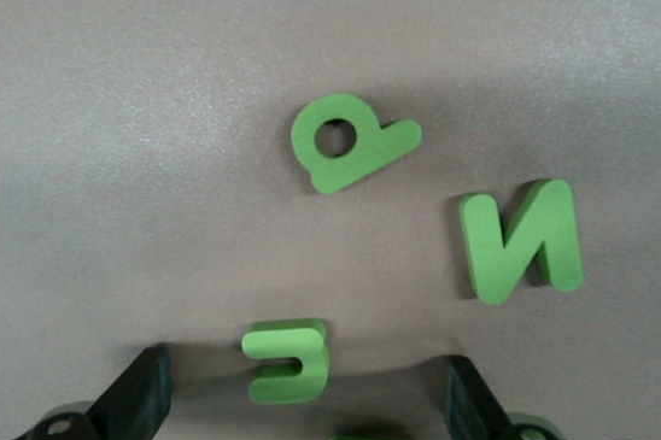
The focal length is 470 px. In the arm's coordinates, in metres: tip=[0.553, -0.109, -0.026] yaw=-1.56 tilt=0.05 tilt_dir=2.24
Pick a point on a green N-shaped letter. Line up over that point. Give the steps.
Green N-shaped letter: at (543, 228)
Going straight down, the gripper lands at: (307, 374)
Offset right in the picture: about 0.069 m
Offset up in the picture: about 0.056 m
Picture right, in the arm's axes = (cos(yaw), sin(yaw)) = (cos(-1.56), sin(-1.56)) = (0.011, -1.000)
Picture up, in the arm's axes = (-sin(yaw), cos(yaw)) = (1.000, 0.011)
Move = offset right * picture right + offset up * picture up = 0.069 * (0.011, -1.000) + 0.056 * (1.000, 0.011) = (0.057, -0.068) m
New position = tip + move = (0.553, -0.109) + (0.057, -0.068) = (0.610, -0.177) m
Length of the move = sqrt(0.057^2 + (-0.068)^2) = 0.089 m
Already lined up (within 0.02 m)? 0.089 >= 0.02, so no
